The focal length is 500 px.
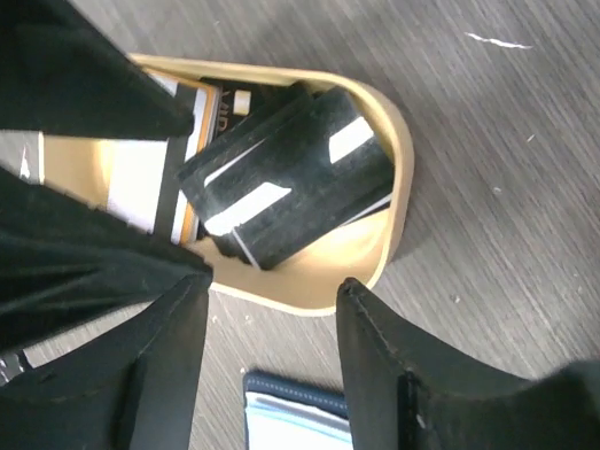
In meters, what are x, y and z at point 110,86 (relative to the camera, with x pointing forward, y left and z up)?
(0.176, 0.068, 0.050)

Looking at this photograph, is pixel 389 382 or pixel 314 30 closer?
pixel 389 382

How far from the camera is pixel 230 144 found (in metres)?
0.25

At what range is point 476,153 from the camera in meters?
0.22

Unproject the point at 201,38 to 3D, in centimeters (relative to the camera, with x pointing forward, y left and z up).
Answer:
(25.5, 5.1, 9.7)

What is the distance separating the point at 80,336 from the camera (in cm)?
33.6

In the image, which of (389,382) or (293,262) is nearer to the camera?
(389,382)

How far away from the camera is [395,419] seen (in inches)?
2.81

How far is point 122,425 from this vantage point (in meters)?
0.06

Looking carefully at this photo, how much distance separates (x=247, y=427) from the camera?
11.42 inches

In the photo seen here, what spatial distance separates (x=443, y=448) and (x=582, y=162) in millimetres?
186

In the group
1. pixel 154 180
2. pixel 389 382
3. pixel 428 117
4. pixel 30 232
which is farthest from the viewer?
pixel 154 180

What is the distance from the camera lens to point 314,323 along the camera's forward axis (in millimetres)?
265

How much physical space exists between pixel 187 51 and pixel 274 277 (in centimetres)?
12.7

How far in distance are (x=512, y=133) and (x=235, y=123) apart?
0.13 m

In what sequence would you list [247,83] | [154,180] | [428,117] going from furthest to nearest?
[154,180]
[247,83]
[428,117]

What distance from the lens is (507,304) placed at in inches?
8.91

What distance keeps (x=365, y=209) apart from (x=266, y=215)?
0.05 metres

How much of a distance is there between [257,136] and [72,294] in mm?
122

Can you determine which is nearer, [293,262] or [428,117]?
[428,117]

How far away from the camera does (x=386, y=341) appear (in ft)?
0.30

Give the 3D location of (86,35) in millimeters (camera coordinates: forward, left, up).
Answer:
(161, 71, 63)

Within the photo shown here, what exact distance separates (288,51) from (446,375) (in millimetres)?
198
